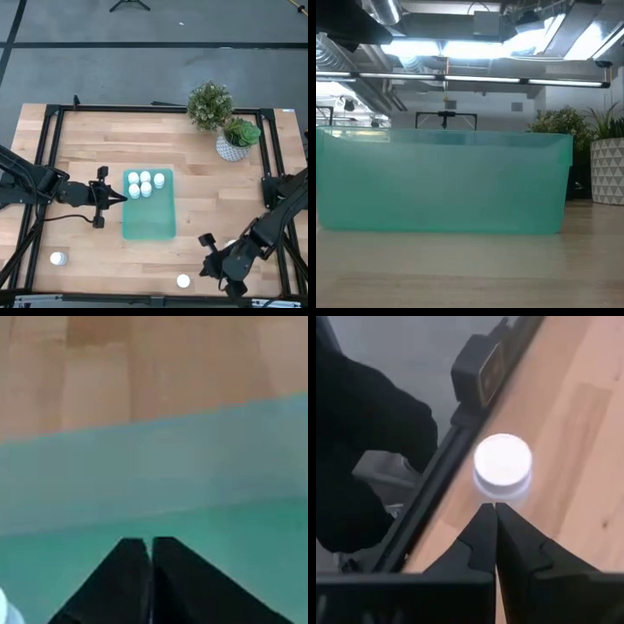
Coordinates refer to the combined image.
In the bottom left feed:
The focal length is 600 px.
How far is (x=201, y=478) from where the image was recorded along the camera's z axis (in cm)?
33.4

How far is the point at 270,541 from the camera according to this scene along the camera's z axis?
333 millimetres

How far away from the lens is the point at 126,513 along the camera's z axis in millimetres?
345

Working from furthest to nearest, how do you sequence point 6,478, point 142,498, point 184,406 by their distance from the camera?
point 184,406, point 142,498, point 6,478

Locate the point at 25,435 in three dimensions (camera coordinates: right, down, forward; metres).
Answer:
(-0.089, -0.023, 0.405)

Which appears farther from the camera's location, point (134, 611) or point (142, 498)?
point (142, 498)

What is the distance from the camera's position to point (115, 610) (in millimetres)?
75

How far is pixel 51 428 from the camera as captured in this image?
408mm

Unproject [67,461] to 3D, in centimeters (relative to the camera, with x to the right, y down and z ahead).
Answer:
(-4.6, -0.4, 31.3)

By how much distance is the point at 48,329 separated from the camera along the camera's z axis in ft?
1.613

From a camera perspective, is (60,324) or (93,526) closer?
(93,526)

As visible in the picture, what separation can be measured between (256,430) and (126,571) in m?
0.236

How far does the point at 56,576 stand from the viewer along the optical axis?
32.6 cm

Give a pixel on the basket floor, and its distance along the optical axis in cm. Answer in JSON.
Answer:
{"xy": [273, 522], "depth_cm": 34.1}

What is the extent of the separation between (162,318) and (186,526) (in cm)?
21.1

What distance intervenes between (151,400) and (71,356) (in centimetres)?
8.7

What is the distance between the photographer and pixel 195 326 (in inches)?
18.77

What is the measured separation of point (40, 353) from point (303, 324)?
20.2 centimetres
